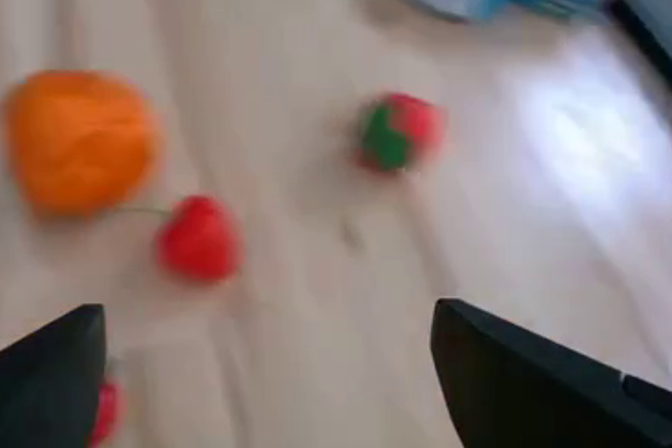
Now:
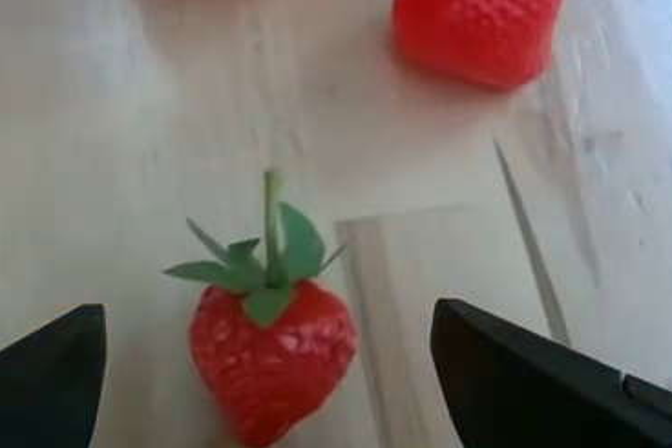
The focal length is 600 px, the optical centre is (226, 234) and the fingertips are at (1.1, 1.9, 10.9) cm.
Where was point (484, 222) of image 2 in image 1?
[198, 349]
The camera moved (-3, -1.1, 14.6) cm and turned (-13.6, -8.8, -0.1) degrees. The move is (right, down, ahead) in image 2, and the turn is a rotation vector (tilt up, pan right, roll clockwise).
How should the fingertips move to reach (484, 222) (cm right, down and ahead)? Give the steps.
Same point in image 1: (198, 349)
Lens distortion: small
Corrected for the turn = (198, 349) rotated by (13.6, 8.8, 0.1) degrees = (290, 205)
Shift in x = 290 − 484 = -194 px
Pixels from centre = 290 − 226 = 64 px
Depth = (focal length × move right − pixels from centre × move ahead) ÷ shift = (600 × (-3) − 64 × 14.6) ÷ (-194) = (-1800 − 934.4) ÷ (-194) = -2734.4 ÷ (-194) = 14.1 cm
Right of the camera = (x − centre x) × depth ÷ focal length = (484 − 226) × 14.1 ÷ 600 = 6.1 cm
Down from the camera = (y − centre y) × depth ÷ focal length = (222 − 234) × 14.1 ÷ 600 = -0.3 cm
Offset = (right, down, depth) − fingertips = (6.1, -0.3, 14.1) − (1.1, 1.9, 10.9) = (5.0, -2.2, 3.2) cm
Between the fingers? no
